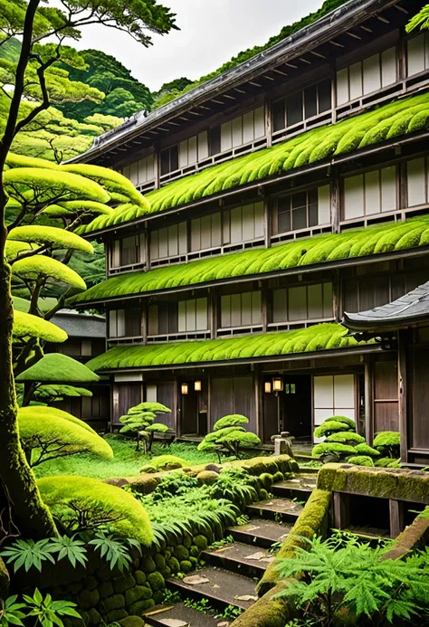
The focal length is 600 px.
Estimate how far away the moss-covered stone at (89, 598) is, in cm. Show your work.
Opposite edges: (77, 598), (99, 598)
True size ≈ 26.6 cm
Size in the image = 99 - 77 = 22 px
Depth = focal length · true size / size in the image = 600 · 26.6 / 22 = 725.5 cm
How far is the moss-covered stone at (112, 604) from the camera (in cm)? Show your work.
Opposite edges: (103, 604), (124, 599)
True size ≈ 27.3 cm
Size in the image = √((124 - 103)² + (604 - 599)²) = 22 px
Depth = focal length · true size / size in the image = 600 · 27.3 / 22 = 744.5 cm
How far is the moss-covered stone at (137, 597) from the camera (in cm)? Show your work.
Opposite edges: (125, 599), (151, 590)
True size ≈ 36.1 cm
Size in the image = √((151 - 125)² + (599 - 590)²) = 28 px
Depth = focal length · true size / size in the image = 600 · 36.1 / 28 = 773.6 cm
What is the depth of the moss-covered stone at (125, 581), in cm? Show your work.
Opposite edges: (113, 586), (134, 579)
True size ≈ 28.7 cm
Size in the image = √((134 - 113)² + (586 - 579)²) = 22 px
Depth = focal length · true size / size in the image = 600 · 28.7 / 22 = 782.7 cm
